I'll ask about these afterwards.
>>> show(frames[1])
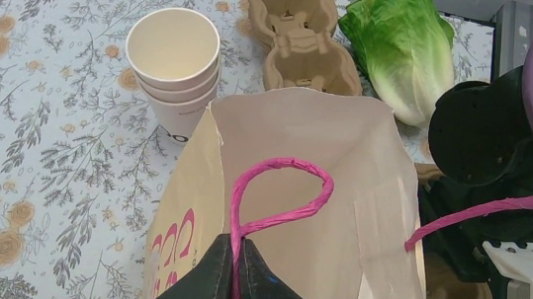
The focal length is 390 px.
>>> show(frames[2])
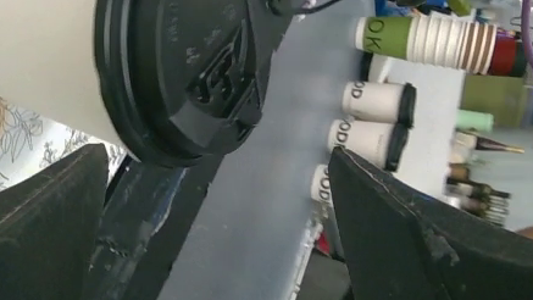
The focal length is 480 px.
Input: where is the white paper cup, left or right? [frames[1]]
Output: Left.
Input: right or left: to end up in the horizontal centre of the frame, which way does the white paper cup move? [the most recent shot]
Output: Left.
